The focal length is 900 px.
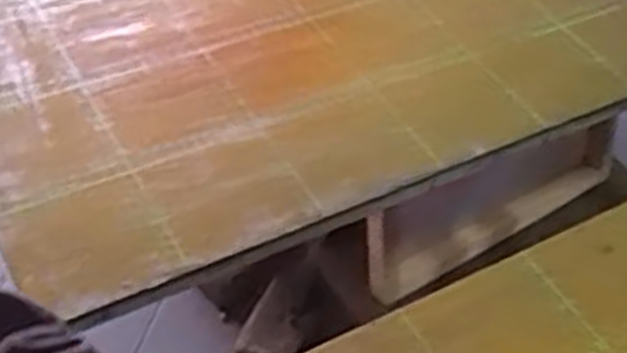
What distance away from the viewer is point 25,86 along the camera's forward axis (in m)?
0.671

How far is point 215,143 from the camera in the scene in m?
0.646

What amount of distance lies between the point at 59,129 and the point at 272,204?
0.165 m

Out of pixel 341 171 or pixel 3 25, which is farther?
pixel 3 25

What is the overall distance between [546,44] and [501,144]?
0.135 meters

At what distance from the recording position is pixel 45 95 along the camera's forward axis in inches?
26.03

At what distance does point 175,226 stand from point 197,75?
0.151 metres

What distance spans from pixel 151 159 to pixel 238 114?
2.95 inches

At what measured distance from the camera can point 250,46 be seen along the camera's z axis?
71.9cm

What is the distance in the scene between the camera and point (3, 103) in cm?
65.5

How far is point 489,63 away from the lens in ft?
2.381

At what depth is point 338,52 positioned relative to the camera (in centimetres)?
72.2

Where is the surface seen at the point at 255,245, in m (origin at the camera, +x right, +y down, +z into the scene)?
(-0.037, 0.044, 0.588)

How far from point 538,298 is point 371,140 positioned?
166mm

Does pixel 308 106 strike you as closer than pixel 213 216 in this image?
No

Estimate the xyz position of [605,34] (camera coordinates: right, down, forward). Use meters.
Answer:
(0.247, -0.120, 0.749)

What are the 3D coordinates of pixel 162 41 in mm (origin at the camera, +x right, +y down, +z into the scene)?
(-121, -109, 722)

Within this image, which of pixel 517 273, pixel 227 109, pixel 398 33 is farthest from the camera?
pixel 398 33

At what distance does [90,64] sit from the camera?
69.2cm

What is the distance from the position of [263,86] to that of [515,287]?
0.247 m

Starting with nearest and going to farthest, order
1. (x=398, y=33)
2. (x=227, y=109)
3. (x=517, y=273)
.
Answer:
(x=517, y=273), (x=227, y=109), (x=398, y=33)

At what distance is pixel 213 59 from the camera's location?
2.325 feet

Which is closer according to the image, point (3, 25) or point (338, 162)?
point (338, 162)
